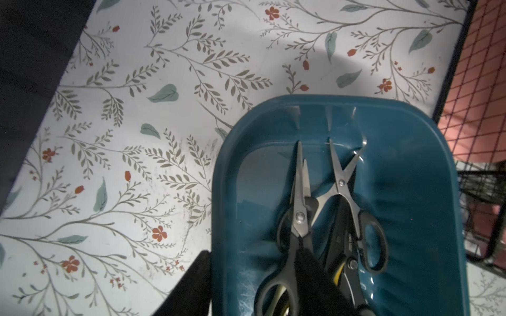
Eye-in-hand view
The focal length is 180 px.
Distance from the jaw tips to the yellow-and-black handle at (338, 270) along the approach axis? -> 25 millimeters
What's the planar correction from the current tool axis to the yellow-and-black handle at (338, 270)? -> 67 millimeters to the right, then 50 millimeters down
